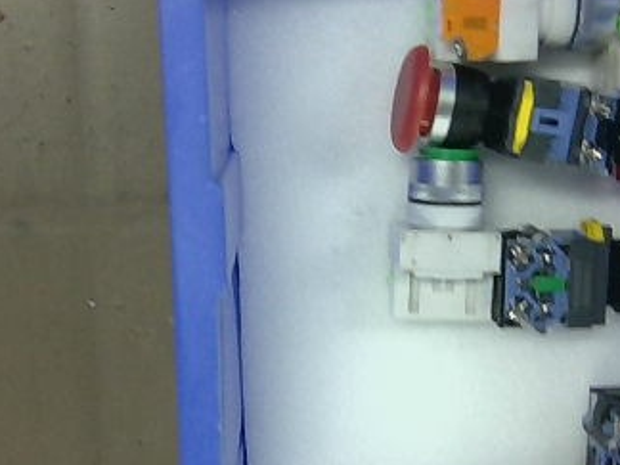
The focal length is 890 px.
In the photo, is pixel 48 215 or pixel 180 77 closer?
pixel 180 77

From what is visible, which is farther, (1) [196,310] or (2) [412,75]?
(2) [412,75]

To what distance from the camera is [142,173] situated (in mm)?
368

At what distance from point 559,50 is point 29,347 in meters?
0.25

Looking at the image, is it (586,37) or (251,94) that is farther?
(251,94)

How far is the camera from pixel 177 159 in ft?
0.78

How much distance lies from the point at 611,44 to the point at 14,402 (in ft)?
0.92

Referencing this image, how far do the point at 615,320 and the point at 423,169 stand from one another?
0.367 feet

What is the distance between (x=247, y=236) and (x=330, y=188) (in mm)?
38

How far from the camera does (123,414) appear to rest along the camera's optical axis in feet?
1.26

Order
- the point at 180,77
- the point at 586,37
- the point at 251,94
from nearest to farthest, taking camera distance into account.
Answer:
the point at 180,77 → the point at 586,37 → the point at 251,94

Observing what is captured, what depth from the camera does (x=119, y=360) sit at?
1.244 ft

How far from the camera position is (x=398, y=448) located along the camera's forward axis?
1.232 ft

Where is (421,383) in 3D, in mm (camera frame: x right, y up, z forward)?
(47, -63, 372)

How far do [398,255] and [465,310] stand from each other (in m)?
0.04

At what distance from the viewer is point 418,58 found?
31.2 centimetres

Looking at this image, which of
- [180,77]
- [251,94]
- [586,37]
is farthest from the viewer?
[251,94]

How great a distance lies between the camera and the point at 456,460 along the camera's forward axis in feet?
1.24

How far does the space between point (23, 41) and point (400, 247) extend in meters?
0.17

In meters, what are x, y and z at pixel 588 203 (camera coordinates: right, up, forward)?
(0.112, 0.012, 0.358)

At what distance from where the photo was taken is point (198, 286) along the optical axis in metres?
0.24

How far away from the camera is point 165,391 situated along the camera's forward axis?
382mm

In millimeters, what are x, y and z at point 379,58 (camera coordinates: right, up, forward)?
(27, 68, 347)
